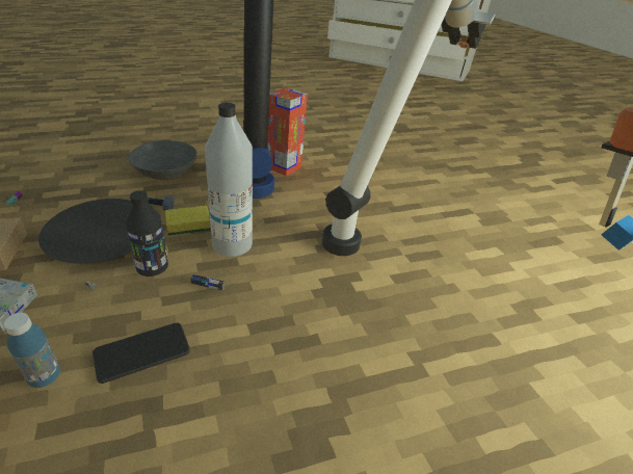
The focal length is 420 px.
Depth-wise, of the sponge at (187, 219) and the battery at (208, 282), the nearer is the battery.
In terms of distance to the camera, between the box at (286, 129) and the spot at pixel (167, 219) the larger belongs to the box at (286, 129).
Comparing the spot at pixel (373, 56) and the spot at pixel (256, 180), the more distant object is the spot at pixel (373, 56).
